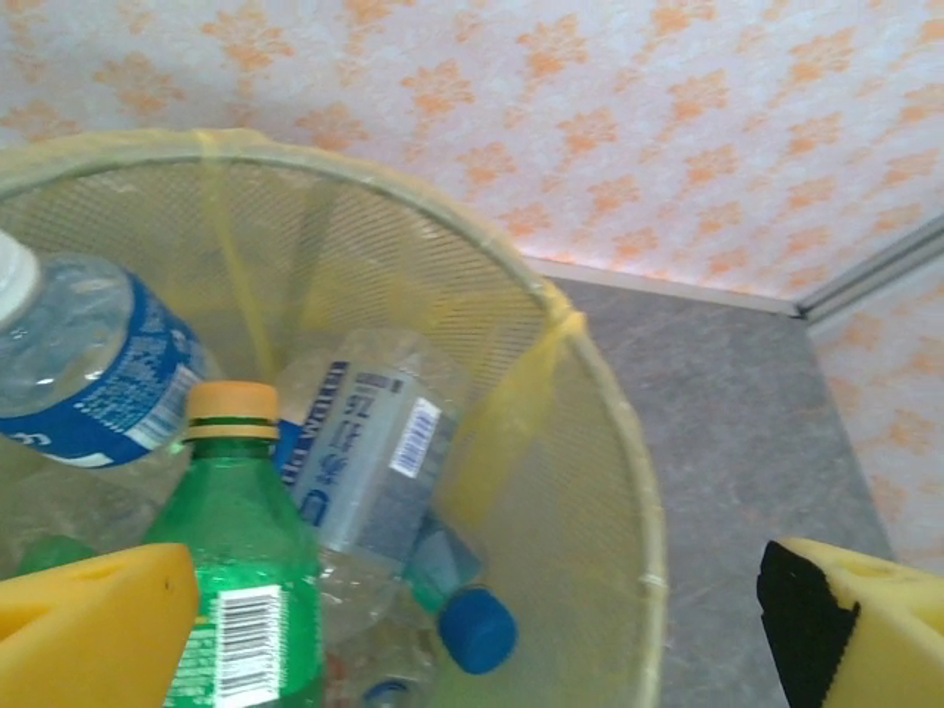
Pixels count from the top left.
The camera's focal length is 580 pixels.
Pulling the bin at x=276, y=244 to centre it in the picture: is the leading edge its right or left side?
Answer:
right
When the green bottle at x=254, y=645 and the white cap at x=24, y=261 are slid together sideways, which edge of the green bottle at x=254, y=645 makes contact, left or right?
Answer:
left
